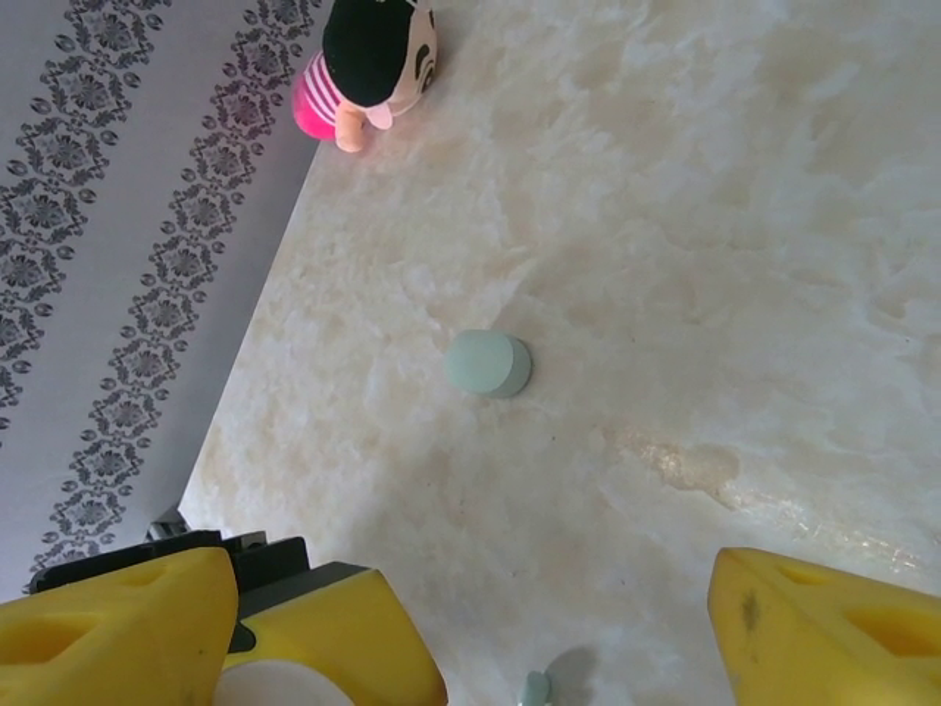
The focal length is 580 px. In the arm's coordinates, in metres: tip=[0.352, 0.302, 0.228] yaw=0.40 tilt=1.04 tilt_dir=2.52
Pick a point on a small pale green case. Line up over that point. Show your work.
Small pale green case: at (488, 364)
Where the gripper would land: (807, 577)
Offset right in the picture ≈ -0.149 m
Offset up in the picture ≈ 0.127 m
Picture right, in the arm's axes = (cos(yaw), sin(yaw)) = (cos(0.40), sin(0.40)) = (0.921, 0.389)
Picture up, in the arm's axes = (-sin(yaw), cos(yaw)) = (-0.389, 0.921)
Move = offset right × picture right + offset up × picture up = -0.149 × (0.921, 0.389) + 0.127 × (-0.389, 0.921) = (-0.187, 0.059) m
Goal = tip + move = (0.352, 0.302) + (-0.187, 0.059) = (0.165, 0.361) m
Distance to move = √((-0.187)² + 0.059²) = 0.196 m
Lined up already (within 0.02 m)? 0.196 ≥ 0.02, so no
